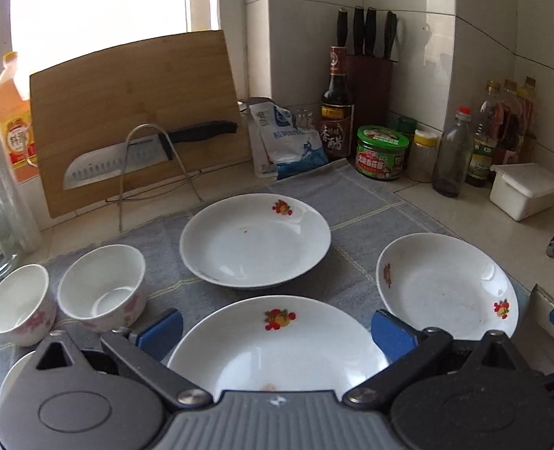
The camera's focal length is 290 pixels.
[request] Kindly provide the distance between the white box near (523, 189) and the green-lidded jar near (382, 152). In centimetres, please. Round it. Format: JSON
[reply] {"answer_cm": 29}
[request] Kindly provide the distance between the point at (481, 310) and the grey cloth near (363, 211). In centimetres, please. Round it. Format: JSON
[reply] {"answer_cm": 24}
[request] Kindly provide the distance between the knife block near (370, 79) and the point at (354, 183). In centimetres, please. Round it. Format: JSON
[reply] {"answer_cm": 23}
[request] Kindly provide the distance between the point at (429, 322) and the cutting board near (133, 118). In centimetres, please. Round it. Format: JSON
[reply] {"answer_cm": 50}
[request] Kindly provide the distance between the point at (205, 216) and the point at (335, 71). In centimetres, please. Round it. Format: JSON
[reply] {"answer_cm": 37}
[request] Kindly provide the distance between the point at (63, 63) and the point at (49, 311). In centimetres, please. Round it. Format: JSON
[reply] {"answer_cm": 39}
